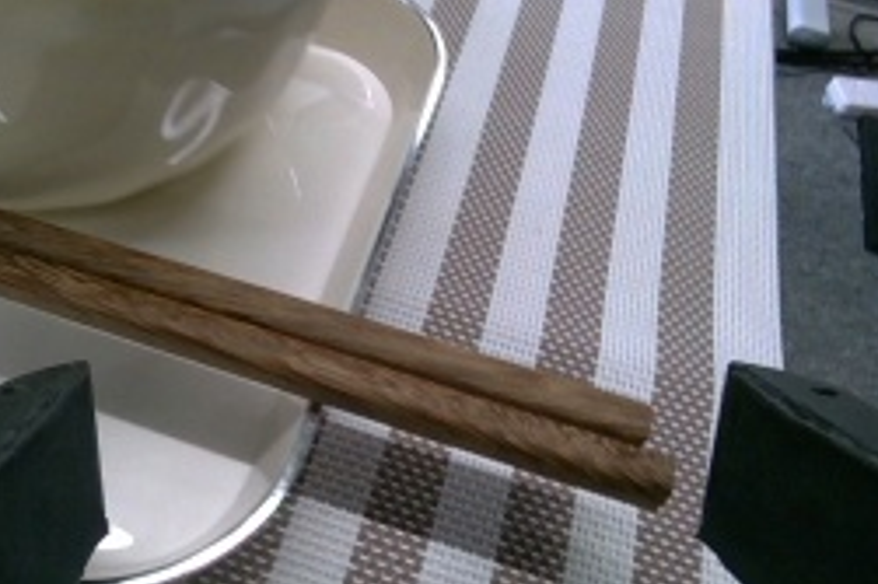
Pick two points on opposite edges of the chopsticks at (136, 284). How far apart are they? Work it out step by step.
Actual size ≈ 1.3 cm
Opposite edges: (120, 334), (146, 254)
Size in pixels = √((146 - 120)² + (334 - 254)²) = 84 px
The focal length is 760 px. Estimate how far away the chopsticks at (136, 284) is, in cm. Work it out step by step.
Depth = focal length × actual size / size in pixels = 760 × 1.3 / 84 = 11.8 cm
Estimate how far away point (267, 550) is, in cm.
12.1
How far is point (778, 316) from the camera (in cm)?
15.5
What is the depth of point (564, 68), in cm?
19.5
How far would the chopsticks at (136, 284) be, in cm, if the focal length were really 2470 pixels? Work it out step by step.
Depth = focal length × actual size / size in pixels = 2470 × 1.3 / 84 = 38.2 cm
